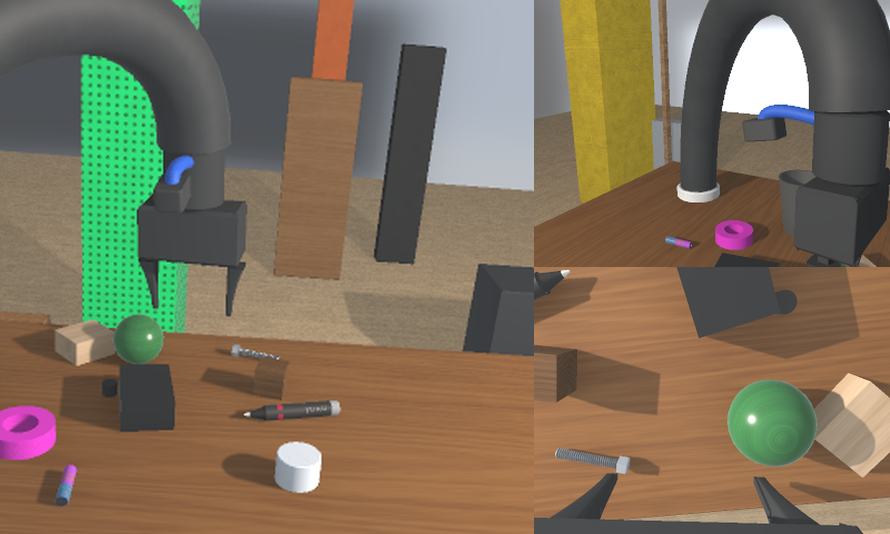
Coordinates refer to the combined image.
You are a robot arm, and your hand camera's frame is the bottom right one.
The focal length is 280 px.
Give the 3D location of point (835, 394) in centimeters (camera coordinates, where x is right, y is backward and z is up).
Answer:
(8.8, -21.4, 0.5)

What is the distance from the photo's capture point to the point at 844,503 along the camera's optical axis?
3.692 feet

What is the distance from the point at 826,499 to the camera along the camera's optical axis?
0.249 metres

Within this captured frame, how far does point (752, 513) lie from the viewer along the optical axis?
3.675 feet

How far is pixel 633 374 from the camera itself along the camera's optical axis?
8.22 inches

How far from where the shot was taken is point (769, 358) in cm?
21.1

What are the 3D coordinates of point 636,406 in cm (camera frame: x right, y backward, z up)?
(-6.0, -21.6, -0.4)

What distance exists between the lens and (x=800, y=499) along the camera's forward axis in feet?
0.812

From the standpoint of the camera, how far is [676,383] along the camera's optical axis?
213 millimetres

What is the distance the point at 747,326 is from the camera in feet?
0.667

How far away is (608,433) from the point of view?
8.74 inches

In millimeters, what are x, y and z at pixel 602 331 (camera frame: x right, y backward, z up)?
(-82, -198, 51)
